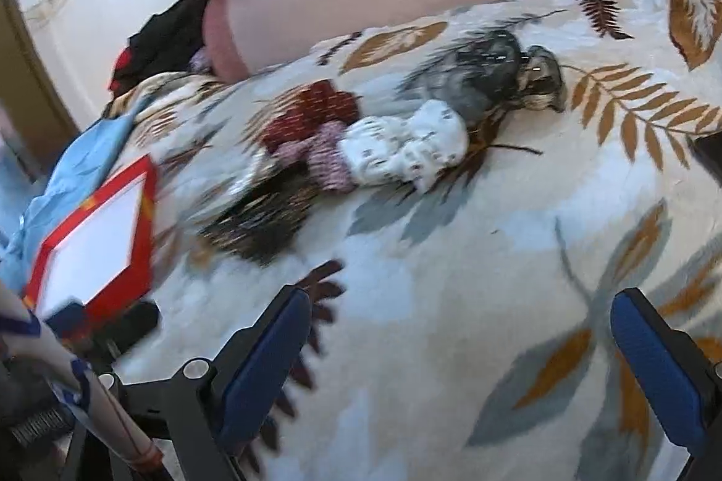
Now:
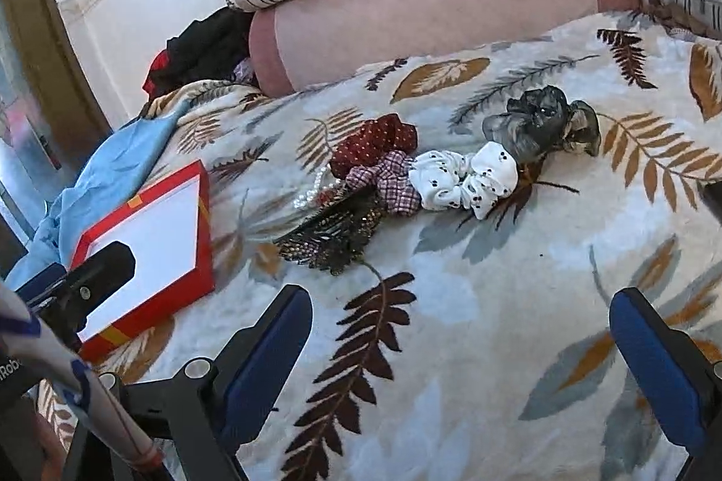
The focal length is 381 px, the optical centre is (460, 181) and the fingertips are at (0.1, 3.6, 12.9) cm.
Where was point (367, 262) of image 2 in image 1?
[297, 250]
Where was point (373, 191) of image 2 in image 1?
[304, 168]
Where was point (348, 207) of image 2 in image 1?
[276, 187]
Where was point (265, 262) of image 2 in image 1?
[199, 256]
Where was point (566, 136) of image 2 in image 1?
[522, 88]
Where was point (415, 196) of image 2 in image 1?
[349, 169]
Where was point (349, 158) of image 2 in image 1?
[282, 134]
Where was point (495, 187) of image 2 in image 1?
[440, 152]
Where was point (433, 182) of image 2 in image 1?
[366, 151]
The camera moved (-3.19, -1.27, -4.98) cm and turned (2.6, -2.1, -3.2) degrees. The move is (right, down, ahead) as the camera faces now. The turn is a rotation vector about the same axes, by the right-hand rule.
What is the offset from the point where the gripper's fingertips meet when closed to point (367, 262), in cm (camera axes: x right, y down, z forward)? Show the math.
In image 1: (297, 250)
Lens distortion: too large to triangulate
Estimated depth ≈ 29.9 cm
Right of the camera ≈ -7.6 cm
Down from the camera ≈ 6.6 cm
Offset = (right, down, depth) - fingertips = (-7.6, 6.6, 29.9) - (0.1, 3.6, 12.9) = (-7.7, 3.0, 17.0) cm
Would the fingertips close on that exact spot? no
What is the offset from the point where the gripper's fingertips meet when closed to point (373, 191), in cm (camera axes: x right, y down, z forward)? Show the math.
In image 1: (304, 168)
Lens distortion: too large to triangulate
Estimated depth ≈ 32.6 cm
Right of the camera ≈ -7.6 cm
Down from the camera ≈ 0.9 cm
Offset = (right, down, depth) - fingertips = (-7.6, 0.9, 32.6) - (0.1, 3.6, 12.9) = (-7.7, -2.7, 19.7) cm
Would the fingertips close on that exact spot? no
